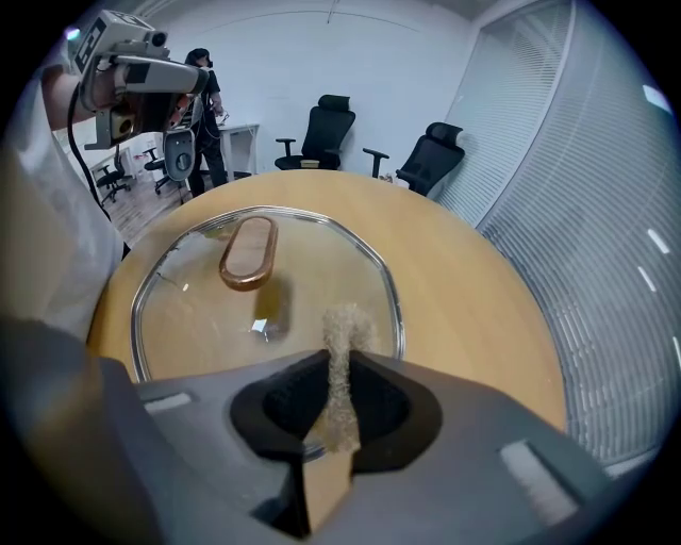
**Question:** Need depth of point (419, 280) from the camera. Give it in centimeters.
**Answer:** about 24.1 cm

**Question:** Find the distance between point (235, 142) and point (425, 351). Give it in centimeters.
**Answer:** about 261.7 cm

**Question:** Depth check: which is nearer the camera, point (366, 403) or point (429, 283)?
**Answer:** point (366, 403)

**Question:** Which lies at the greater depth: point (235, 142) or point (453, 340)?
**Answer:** point (235, 142)

